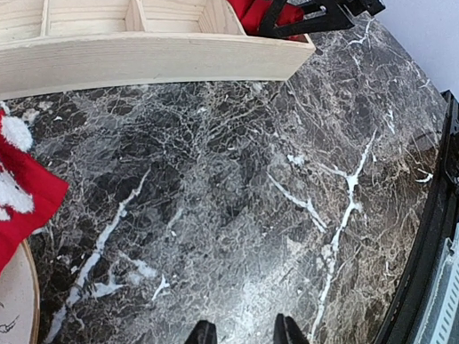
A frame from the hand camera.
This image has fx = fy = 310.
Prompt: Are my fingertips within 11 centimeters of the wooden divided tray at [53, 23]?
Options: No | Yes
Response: No

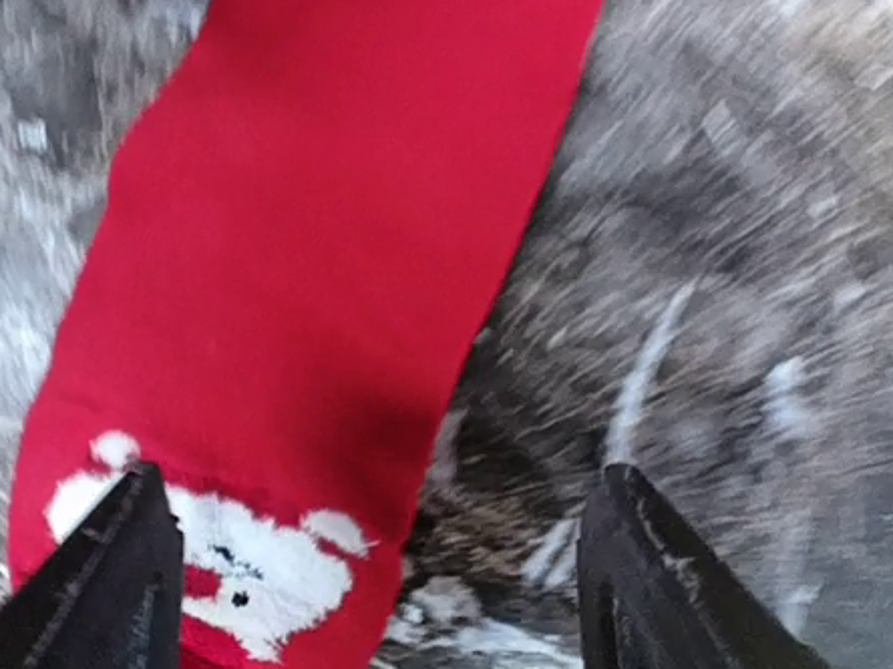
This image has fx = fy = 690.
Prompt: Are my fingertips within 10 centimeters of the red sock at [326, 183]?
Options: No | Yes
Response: Yes

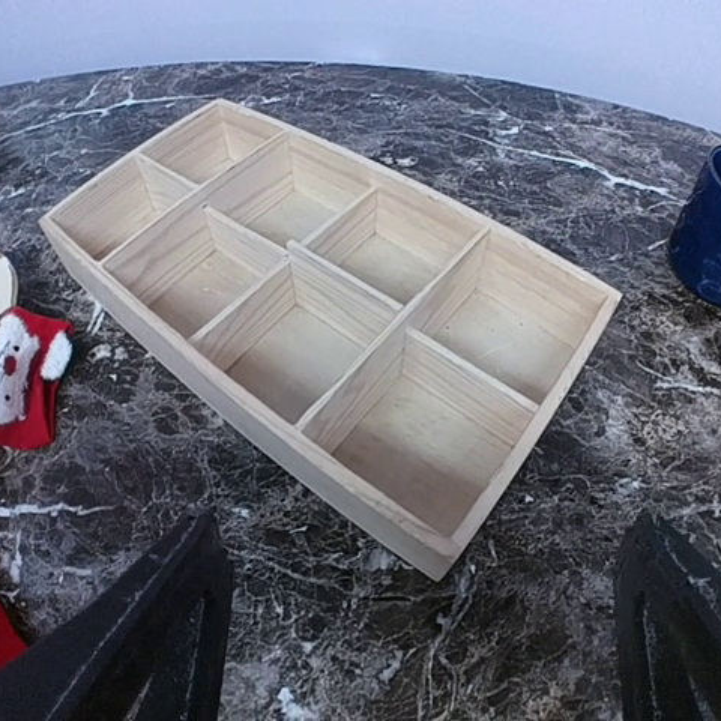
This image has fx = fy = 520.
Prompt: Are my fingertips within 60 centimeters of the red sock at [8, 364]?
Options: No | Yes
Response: Yes

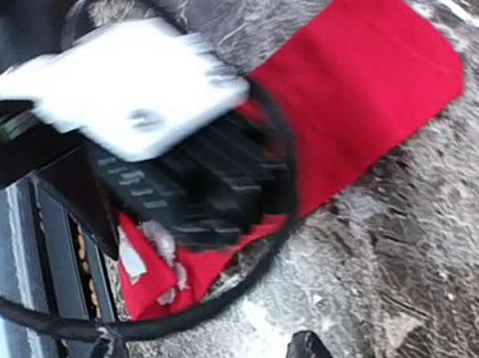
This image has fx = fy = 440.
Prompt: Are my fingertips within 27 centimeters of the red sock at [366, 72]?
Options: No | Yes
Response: Yes

